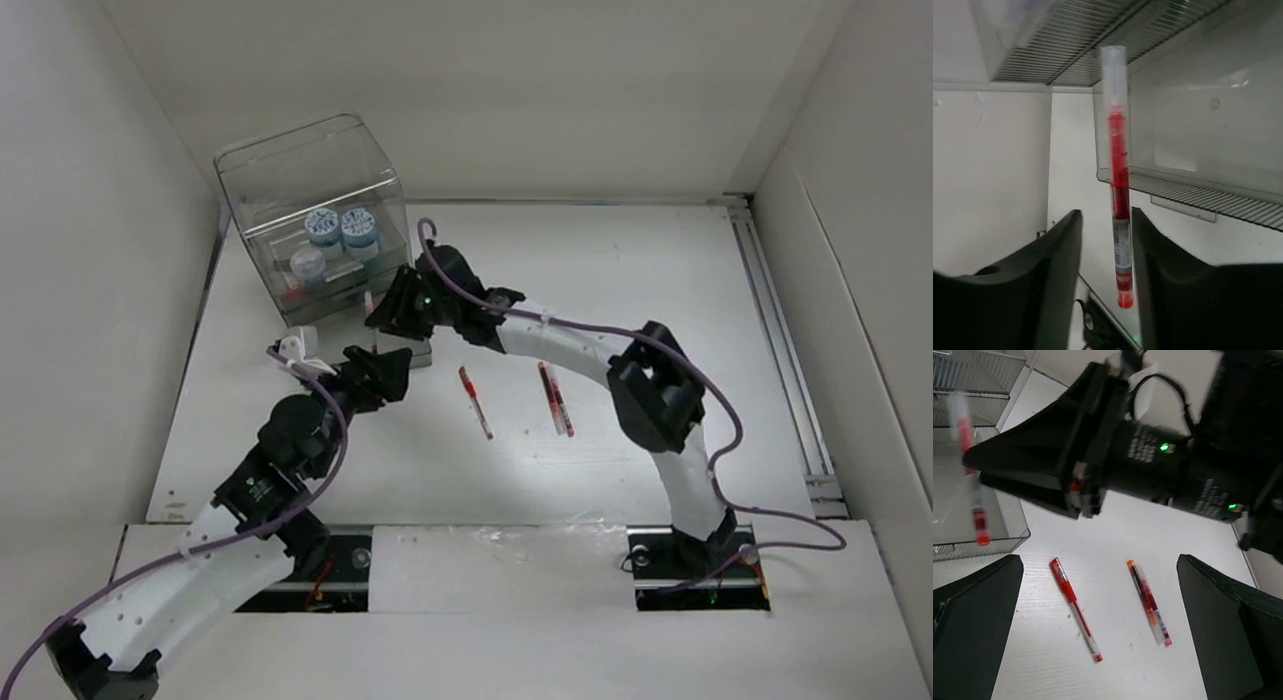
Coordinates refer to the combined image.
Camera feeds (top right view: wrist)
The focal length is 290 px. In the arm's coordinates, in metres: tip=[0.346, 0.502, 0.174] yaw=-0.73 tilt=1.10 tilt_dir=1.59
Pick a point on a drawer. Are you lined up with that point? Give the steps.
Drawer: at (1232, 146)
Going straight down, the gripper lands at: (1253, 182)
Gap right in the picture ≈ -0.019 m
Gap up in the picture ≈ 0.029 m
Picture right, in the arm's axes = (cos(yaw), sin(yaw)) = (cos(-0.73), sin(-0.73)) = (0.745, -0.667)
Picture up, in the arm's axes = (-sin(yaw), cos(yaw)) = (0.667, 0.745)
Move = gap right · picture right + gap up · picture up = -0.019 · (0.745, -0.667) + 0.029 · (0.667, 0.745) = (0.005, 0.034) m
New position = tip + move = (0.346, 0.502) + (0.005, 0.034) = (0.351, 0.536) m
Length of the move = √(0.005² + 0.034²) = 0.034 m
Lined up (within 0.02 m)? 0.034 ≥ 0.02, so no
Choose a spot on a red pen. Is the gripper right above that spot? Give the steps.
Red pen: at (1116, 146)
Going straight down, the gripper lands at: (1253, 182)
Gap right in the picture ≈ 0.005 m (measured parallel to the ground, though from here the point appears left of the landing spot)
Gap up in the picture ≈ 0.034 m
Picture right, in the arm's axes = (cos(yaw), sin(yaw)) = (cos(-0.73), sin(-0.73)) = (0.745, -0.667)
Picture up, in the arm's axes = (-sin(yaw), cos(yaw)) = (0.667, 0.745)
Move = gap right · picture right + gap up · picture up = 0.005 · (0.745, -0.667) + 0.034 · (0.667, 0.745) = (0.026, 0.022) m
New position = tip + move = (0.346, 0.502) + (0.026, 0.022) = (0.372, 0.524) m
Length of the move = √(0.026² + 0.022²) = 0.034 m
Lined up (within 0.02 m)? 0.034 ≥ 0.02, so no
